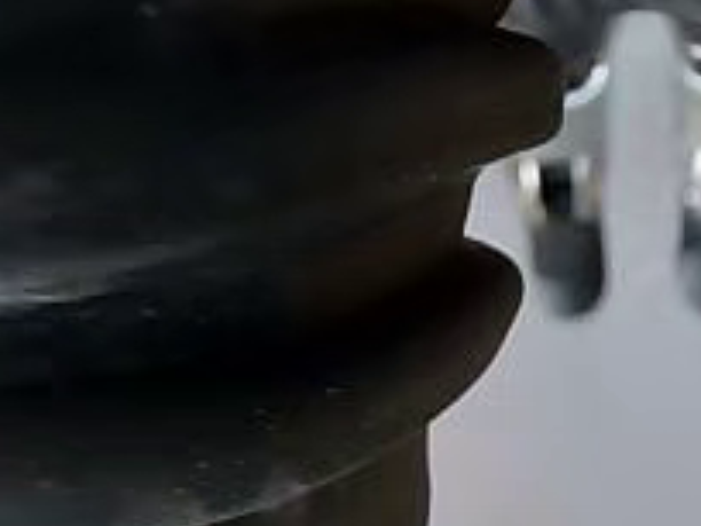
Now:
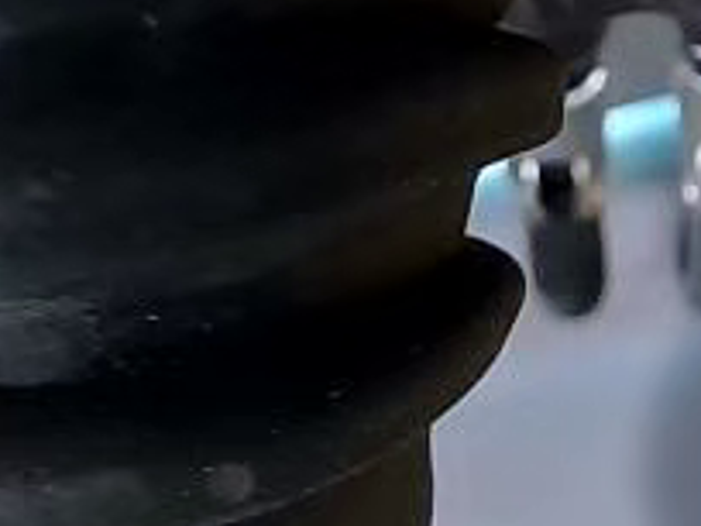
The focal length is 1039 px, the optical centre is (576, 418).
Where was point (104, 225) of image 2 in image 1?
on the gripper
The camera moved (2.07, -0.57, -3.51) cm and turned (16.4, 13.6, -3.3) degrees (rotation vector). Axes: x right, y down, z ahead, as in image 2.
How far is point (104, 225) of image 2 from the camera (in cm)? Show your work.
In image 1: it moves with the camera, so can't triangulate
Depth by eye ≈ 5.4 cm
